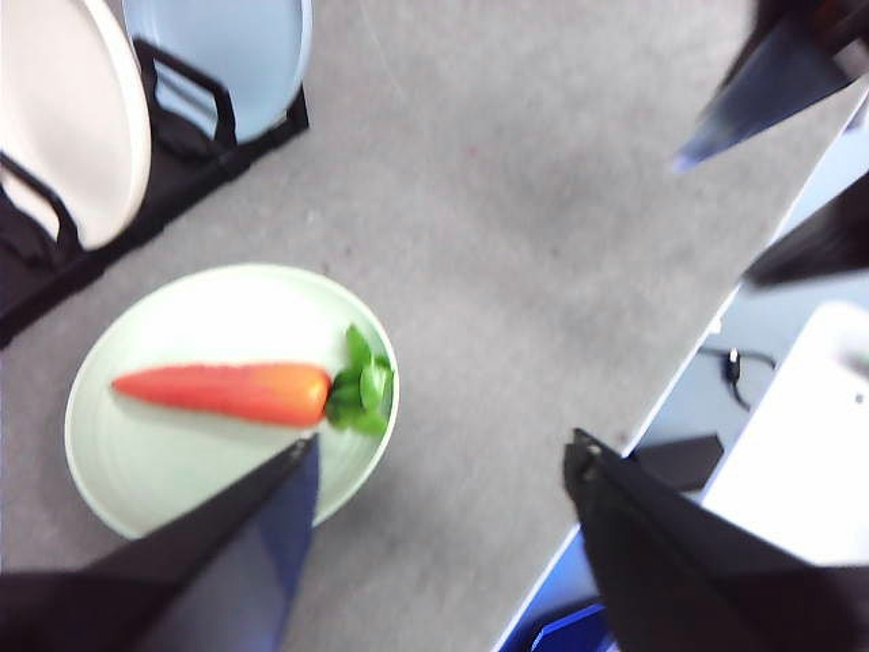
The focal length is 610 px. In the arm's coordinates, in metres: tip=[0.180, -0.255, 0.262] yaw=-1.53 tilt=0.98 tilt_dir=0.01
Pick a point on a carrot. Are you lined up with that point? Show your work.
Carrot: pixel (273, 393)
Spot straight below the gripper: (425, 643)
Gap right in the picture ≈ -0.098 m
Gap up in the picture ≈ 0.139 m
Picture right, in the arm's axes = (cos(yaw), sin(yaw)) = (cos(-1.53), sin(-1.53)) = (0.041, -0.999)
Picture up, in the arm's axes = (-sin(yaw), cos(yaw)) = (0.999, 0.041)
Move = gap right × picture right + gap up × picture up = -0.098 × (0.041, -0.999) + 0.139 × (0.999, 0.041) = (0.135, 0.104) m
Target = tip + move = (0.180, -0.255) + (0.135, 0.104) = (0.315, -0.151) m
Length of the move = √(0.135² + 0.104²) = 0.170 m
Lined up (within 0.02 m)? 0.170 ≥ 0.02, so no
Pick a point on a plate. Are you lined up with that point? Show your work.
Plate: pixel (143, 461)
Spot straight below the gripper: (425, 643)
Gap right in the picture ≈ -0.177 m
Gap up in the picture ≈ 0.102 m
Picture right, in the arm's axes = (cos(yaw), sin(yaw)) = (cos(-1.53), sin(-1.53)) = (0.041, -0.999)
Picture up, in the arm's axes = (-sin(yaw), cos(yaw)) = (0.999, 0.041)
Move = gap right × picture right + gap up × picture up = -0.177 × (0.041, -0.999) + 0.102 × (0.999, 0.041) = (0.095, 0.181) m
Target = tip + move = (0.180, -0.255) + (0.095, 0.181) = (0.275, -0.074) m
Length of the move = √(0.095² + 0.181²) = 0.204 m
Lined up (within 0.02 m)? 0.204 ≥ 0.02, so no
